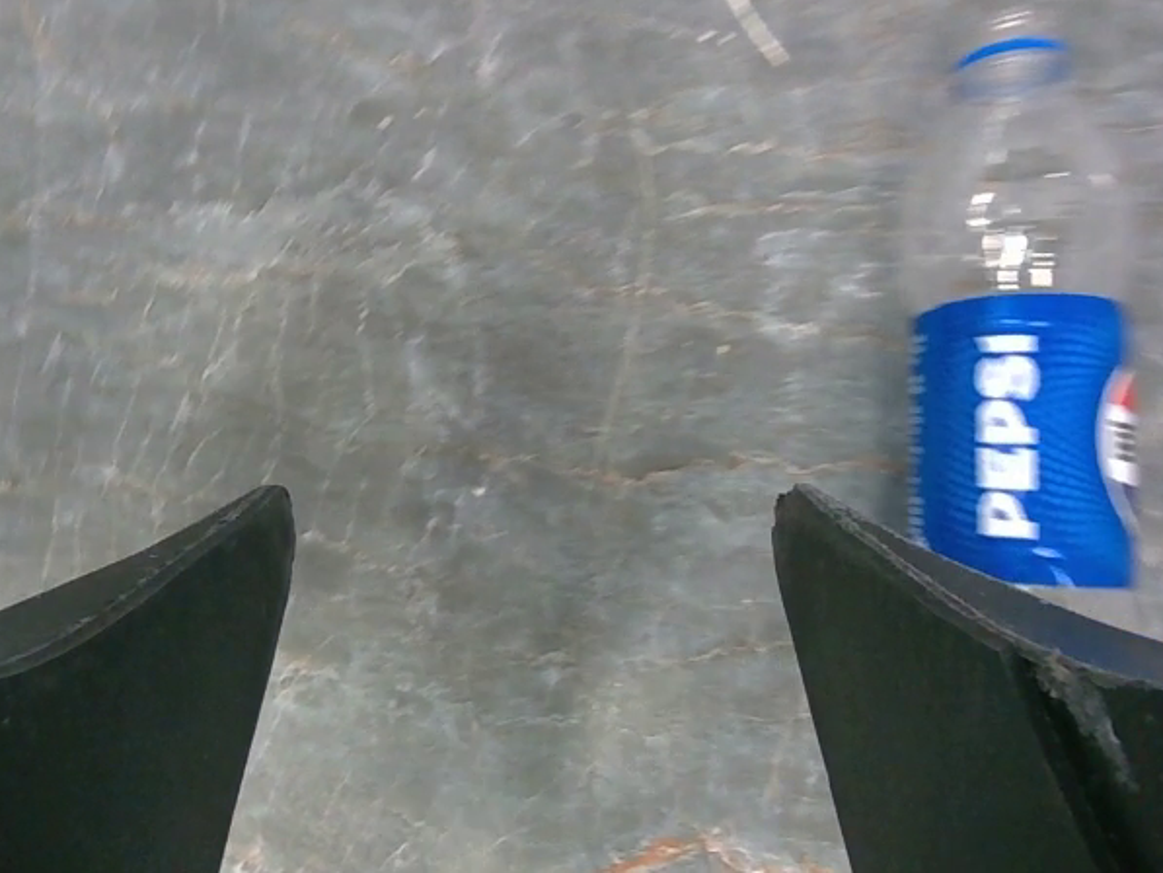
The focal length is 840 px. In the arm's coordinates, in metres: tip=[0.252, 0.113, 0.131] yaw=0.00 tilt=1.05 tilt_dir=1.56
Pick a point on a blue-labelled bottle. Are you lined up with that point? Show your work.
Blue-labelled bottle: at (1021, 367)
Where the gripper would land if lowered straight down: (530, 522)
Offset right in the image ≈ 0.128 m
Offset up in the image ≈ 0.039 m
Image right, in the arm's axes = (cos(yaw), sin(yaw)) = (cos(0.00), sin(0.00)) = (1.000, 0.000)
Image up, in the arm's axes = (-sin(yaw), cos(yaw)) = (0.000, 1.000)
Move = offset right · image right + offset up · image up = 0.128 · (1.000, 0.000) + 0.039 · (0.000, 1.000) = (0.128, 0.039) m
Goal = tip + move = (0.252, 0.113) + (0.128, 0.039) = (0.380, 0.152) m
Distance to move = √(0.128² + 0.039²) = 0.134 m
Lined up (within 0.02 m)? 0.134 ≥ 0.02, so no
